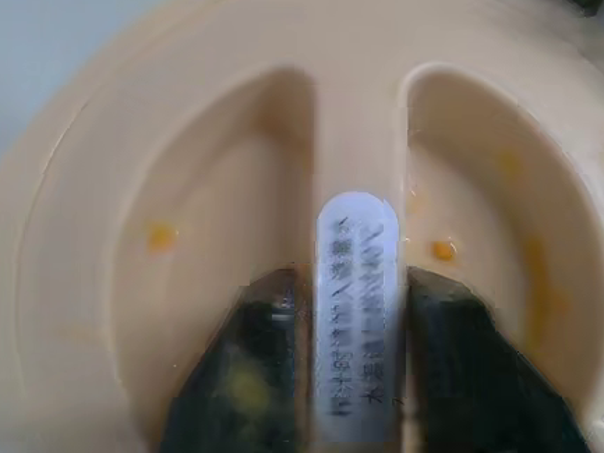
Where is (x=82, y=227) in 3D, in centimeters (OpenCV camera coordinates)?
(-4.2, 0.0, 10.3)

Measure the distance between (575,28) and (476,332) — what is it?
66 mm

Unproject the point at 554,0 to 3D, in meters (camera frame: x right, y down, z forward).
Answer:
(0.050, -0.045, 0.109)

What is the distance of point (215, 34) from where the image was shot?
113 millimetres

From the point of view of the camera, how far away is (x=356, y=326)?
0.091 m

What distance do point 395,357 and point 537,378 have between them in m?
0.022

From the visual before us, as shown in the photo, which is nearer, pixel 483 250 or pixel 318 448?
pixel 318 448

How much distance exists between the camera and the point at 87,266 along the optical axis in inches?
3.96

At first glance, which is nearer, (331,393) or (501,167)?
(331,393)

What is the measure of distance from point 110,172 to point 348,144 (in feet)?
0.151

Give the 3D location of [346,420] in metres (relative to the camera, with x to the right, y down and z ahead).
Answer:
(0.007, 0.032, 0.089)

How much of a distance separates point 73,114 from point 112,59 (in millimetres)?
15

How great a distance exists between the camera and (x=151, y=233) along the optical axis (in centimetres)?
11.0

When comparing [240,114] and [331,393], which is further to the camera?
[240,114]

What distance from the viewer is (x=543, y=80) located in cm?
10.3

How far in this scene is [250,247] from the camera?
11.4cm

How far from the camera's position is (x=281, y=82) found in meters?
0.111

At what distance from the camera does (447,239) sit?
114 millimetres

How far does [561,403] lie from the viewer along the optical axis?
0.074 metres

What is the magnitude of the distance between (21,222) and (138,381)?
3.8 cm
